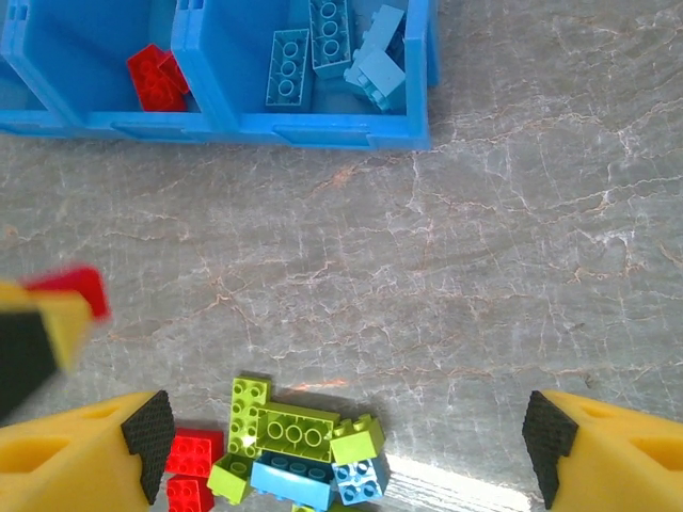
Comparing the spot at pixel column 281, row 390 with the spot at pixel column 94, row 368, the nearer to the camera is the spot at pixel column 281, row 390.
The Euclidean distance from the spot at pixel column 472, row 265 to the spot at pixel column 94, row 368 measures 37 centimeters.
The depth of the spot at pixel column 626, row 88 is 29 centimeters.
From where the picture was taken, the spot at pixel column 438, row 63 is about 31 centimeters away.
